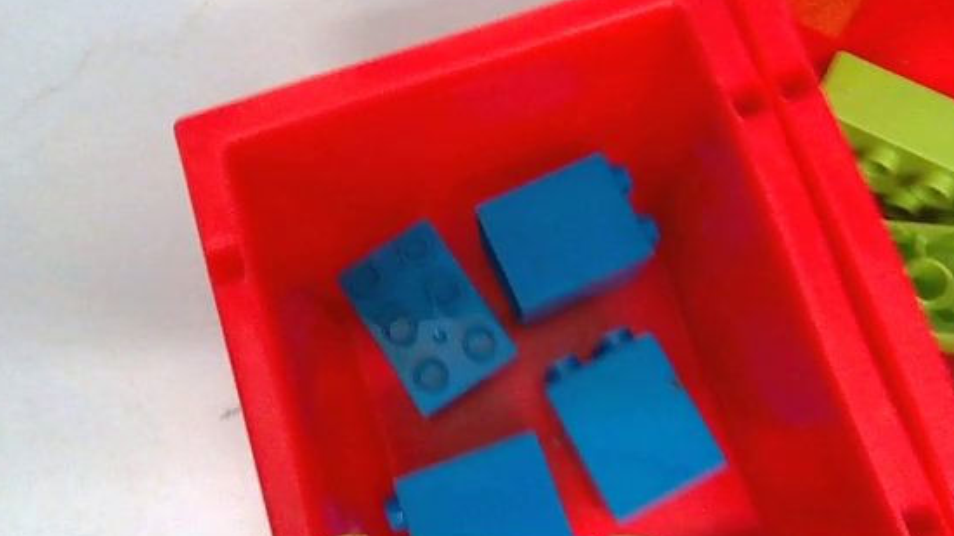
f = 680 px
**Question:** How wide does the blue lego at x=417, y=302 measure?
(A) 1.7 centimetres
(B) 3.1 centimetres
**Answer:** B

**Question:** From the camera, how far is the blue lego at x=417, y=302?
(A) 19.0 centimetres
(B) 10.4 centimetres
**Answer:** A

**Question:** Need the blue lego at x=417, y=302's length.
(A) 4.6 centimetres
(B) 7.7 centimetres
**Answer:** A

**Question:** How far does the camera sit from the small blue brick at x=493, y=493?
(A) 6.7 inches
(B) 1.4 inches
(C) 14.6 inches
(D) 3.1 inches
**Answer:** A

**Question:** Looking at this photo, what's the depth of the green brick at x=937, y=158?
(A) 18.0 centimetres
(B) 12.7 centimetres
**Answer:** A

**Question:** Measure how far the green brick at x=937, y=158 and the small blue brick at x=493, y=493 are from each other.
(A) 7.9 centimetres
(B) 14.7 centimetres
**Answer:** B

